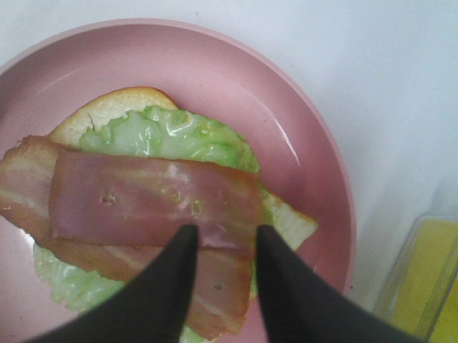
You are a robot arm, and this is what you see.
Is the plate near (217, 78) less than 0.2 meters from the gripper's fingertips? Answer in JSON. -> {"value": true}
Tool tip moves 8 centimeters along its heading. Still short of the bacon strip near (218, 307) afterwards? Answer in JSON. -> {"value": false}
